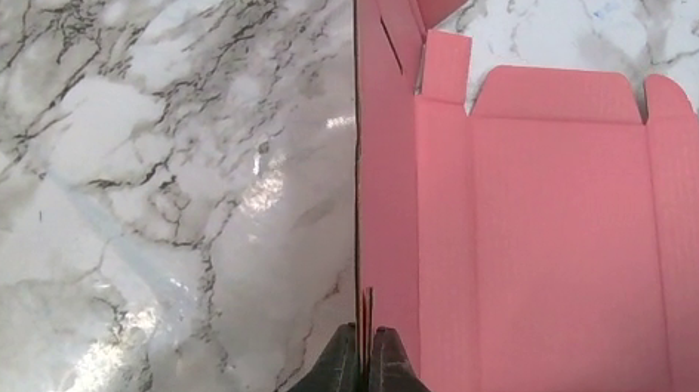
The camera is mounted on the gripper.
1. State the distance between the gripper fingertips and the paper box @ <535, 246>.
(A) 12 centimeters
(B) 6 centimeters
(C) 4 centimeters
A
